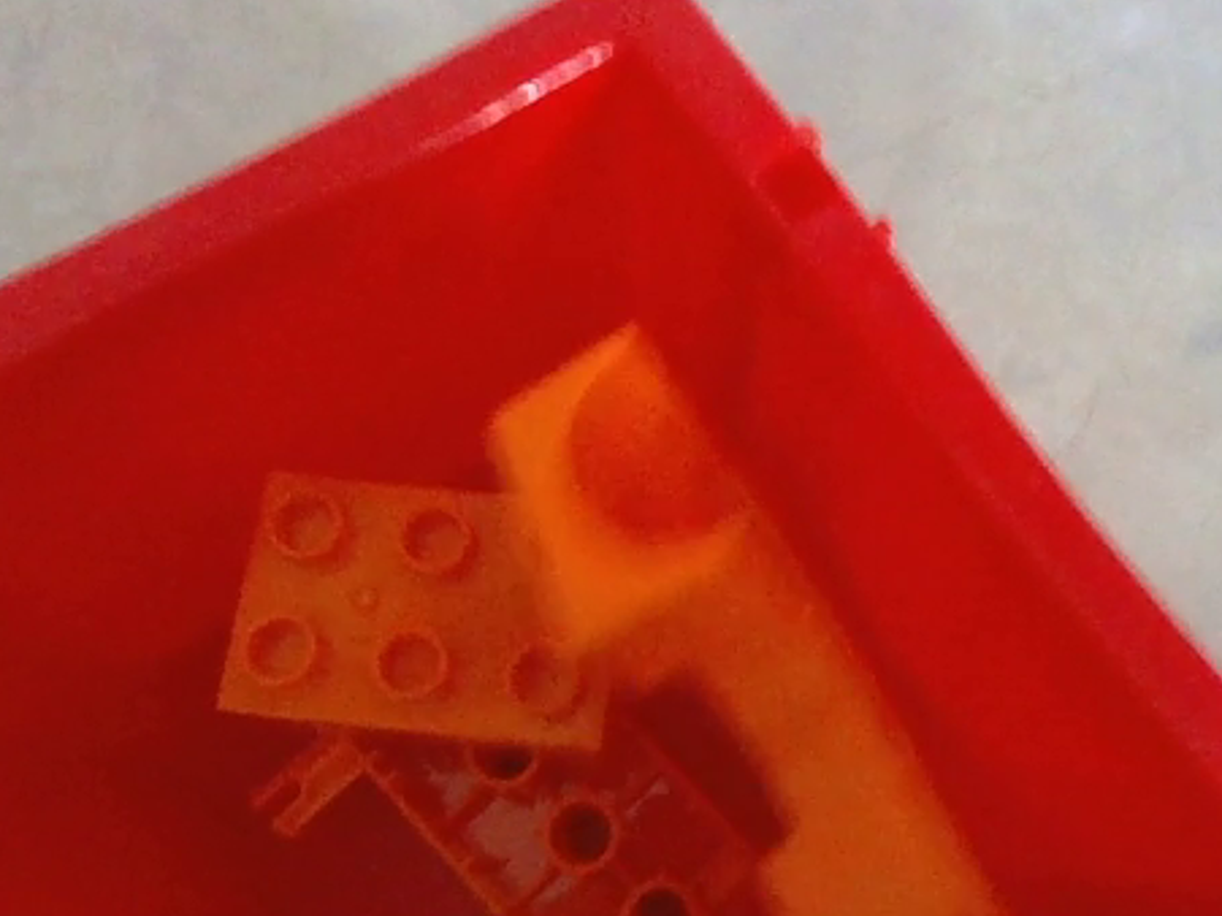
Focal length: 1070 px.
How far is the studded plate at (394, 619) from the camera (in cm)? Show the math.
Physical size ≈ 3.0 cm
Edges: (408, 731), (436, 489)
Size in pixels = √((436 − 408)² + (731 − 489)²) = 244 px
Depth = focal length × physical size / size in pixels = 1070 × 3.0 / 244 = 13.2 cm
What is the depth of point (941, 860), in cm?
11.2
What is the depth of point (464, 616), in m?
0.13
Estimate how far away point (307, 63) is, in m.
0.20
